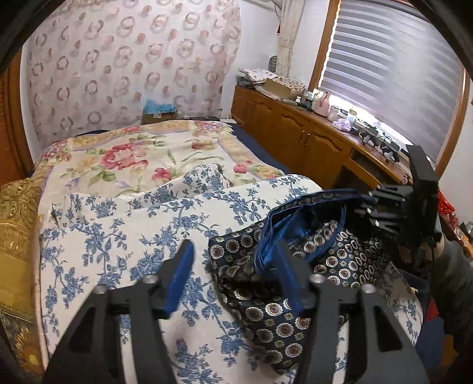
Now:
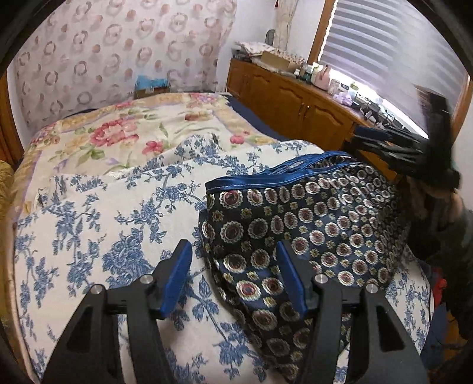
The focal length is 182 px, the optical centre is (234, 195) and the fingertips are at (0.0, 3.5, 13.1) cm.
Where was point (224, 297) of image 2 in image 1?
[226, 301]
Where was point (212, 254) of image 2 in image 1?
[217, 269]
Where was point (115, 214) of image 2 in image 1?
[140, 237]
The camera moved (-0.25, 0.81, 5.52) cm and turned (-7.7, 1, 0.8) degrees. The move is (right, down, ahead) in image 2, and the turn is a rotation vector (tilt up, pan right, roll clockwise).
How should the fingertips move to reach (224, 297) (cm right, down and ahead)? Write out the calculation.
Same point in image 1: (226, 301)
Lens distortion: too large to triangulate
Estimated depth ~ 12.8 cm
Right of the camera ~ -0.8 cm
Down from the camera ~ 8.1 cm
Offset = (right, down, depth) - fingertips = (-0.8, 8.1, 12.8) - (0.0, 3.5, 13.1) = (-0.8, 4.6, -0.3) cm
If I closed now, would that point be between the fingertips? no
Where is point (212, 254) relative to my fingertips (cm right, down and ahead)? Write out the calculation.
Same point in image 1: (217, 269)
Lens distortion: too large to triangulate
Estimated depth ~ 13.6 cm
Right of the camera ~ -1.7 cm
Down from the camera ~ 4.6 cm
Offset = (right, down, depth) - fingertips = (-1.7, 4.6, 13.6) - (0.0, 3.5, 13.1) = (-1.7, 1.1, 0.5) cm
If I closed now, would that point be between the fingertips? maybe
